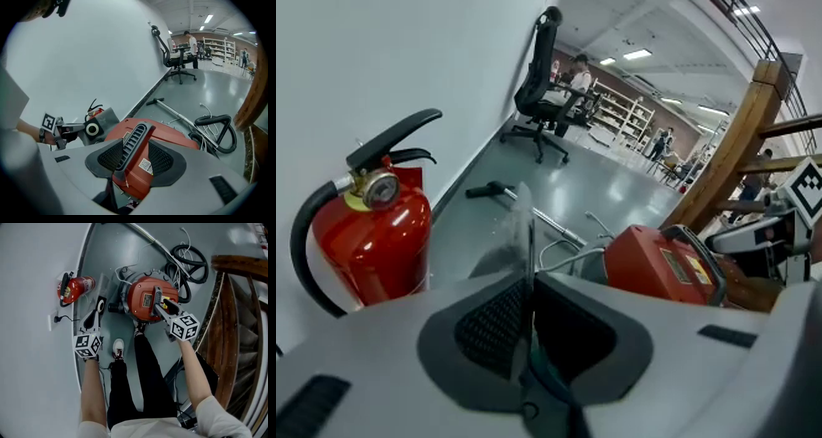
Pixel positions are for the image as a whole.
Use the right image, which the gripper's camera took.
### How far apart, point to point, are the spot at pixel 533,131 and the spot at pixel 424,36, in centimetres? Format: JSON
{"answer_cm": 144.7}

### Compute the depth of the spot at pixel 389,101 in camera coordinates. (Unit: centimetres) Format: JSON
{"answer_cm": 17.3}

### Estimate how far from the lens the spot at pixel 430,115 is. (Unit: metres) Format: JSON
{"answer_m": 0.146}

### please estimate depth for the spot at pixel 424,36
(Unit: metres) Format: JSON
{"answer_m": 0.160}

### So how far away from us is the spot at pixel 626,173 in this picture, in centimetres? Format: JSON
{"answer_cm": 250.7}

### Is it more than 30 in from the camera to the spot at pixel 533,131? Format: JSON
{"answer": true}

